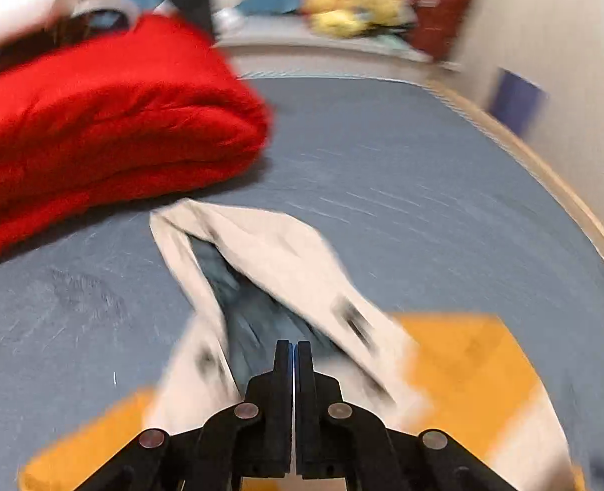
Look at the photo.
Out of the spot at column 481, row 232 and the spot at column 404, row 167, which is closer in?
The spot at column 481, row 232 is closer to the camera.
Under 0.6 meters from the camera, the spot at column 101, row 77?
Yep.
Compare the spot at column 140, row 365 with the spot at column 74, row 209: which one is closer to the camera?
The spot at column 140, row 365 sits closer.
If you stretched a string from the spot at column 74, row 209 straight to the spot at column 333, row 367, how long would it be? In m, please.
approx 0.411 meters
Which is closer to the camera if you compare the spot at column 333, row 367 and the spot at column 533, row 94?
Looks like the spot at column 333, row 367.
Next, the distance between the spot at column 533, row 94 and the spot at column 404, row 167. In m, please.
It's about 0.899 meters.
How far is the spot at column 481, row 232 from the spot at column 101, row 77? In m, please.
approx 0.636 meters
